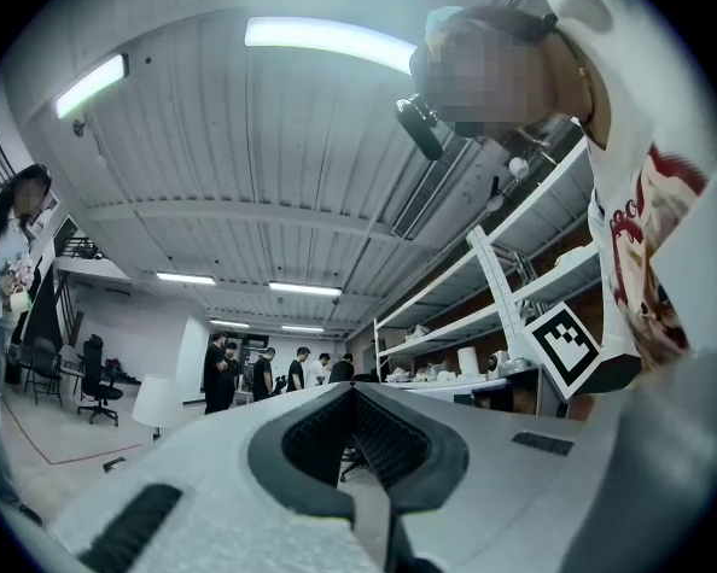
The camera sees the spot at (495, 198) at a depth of 1.2 m.
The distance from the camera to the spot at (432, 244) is 2.2 m.
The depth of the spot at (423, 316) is 2.5 m.
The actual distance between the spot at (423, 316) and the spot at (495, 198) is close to 1.7 m.
